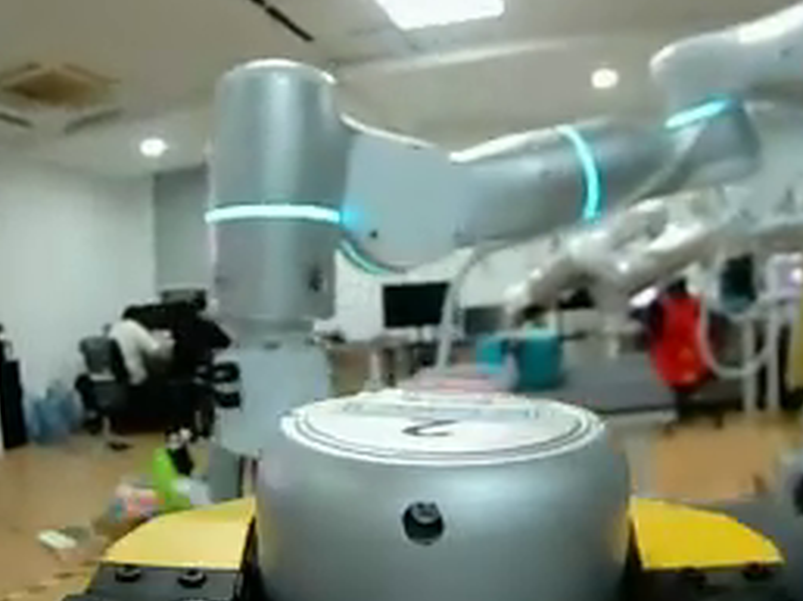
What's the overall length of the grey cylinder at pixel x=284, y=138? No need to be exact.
19 cm
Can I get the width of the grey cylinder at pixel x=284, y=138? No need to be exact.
10 cm
